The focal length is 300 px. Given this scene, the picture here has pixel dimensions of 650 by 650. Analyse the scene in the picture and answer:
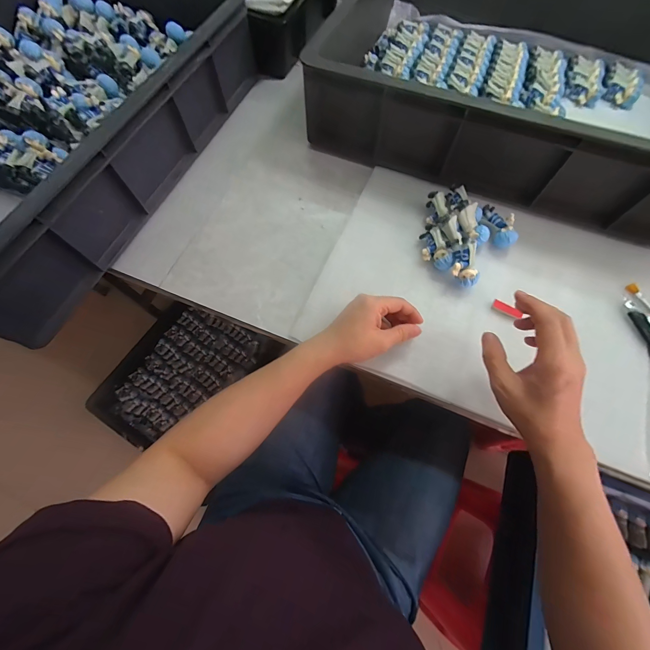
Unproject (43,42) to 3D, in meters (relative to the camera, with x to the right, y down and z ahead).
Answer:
(-0.484, -0.486, 0.515)

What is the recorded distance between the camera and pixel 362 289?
1.291ft

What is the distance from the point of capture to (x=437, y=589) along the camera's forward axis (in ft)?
2.516

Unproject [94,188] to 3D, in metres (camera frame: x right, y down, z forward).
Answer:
(-0.267, -0.158, 0.347)

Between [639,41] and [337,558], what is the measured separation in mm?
953

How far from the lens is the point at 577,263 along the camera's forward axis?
40.7 centimetres

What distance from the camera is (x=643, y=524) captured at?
0.484 metres

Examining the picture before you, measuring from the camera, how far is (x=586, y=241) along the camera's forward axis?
1.369 feet

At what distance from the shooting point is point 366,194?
453 mm

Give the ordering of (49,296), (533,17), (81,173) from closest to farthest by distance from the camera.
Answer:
(81,173) → (49,296) → (533,17)

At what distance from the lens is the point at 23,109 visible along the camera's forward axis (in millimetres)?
443

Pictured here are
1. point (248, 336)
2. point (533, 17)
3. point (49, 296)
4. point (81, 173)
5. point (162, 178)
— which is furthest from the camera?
point (248, 336)

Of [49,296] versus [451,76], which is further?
[451,76]

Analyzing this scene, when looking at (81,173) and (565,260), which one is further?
(565,260)

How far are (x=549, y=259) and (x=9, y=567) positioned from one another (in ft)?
1.896

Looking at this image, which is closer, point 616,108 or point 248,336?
point 616,108

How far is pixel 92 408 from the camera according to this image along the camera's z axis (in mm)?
997

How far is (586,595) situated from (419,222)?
1.372 feet

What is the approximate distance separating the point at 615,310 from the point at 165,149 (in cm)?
64.2

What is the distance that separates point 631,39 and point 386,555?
97.5 cm

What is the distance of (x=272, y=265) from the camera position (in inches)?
16.32

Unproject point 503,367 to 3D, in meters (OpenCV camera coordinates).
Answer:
(0.164, 0.039, 0.274)

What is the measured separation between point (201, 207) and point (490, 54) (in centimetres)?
59.4
